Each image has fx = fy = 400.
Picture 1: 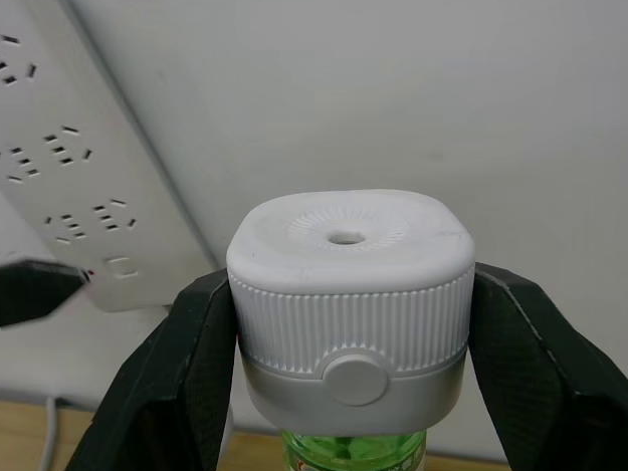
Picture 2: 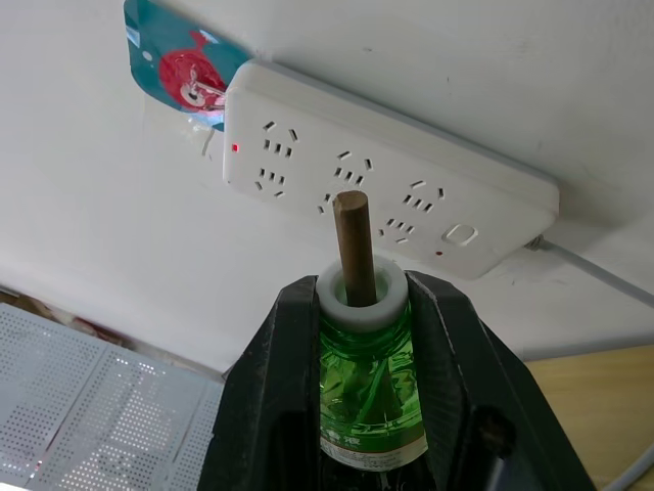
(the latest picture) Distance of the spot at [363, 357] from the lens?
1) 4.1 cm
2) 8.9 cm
2)

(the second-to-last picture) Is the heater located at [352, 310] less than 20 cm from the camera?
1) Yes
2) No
1)

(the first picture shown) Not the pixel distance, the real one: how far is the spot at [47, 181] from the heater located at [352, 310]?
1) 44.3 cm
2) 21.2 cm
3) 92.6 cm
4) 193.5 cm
2)

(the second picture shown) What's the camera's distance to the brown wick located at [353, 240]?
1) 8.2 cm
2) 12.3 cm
1)

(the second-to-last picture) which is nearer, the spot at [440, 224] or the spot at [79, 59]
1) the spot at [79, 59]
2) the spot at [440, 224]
2)

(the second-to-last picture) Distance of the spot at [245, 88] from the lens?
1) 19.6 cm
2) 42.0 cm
1)

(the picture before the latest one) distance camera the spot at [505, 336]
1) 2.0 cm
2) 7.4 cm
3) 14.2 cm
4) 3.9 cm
2)

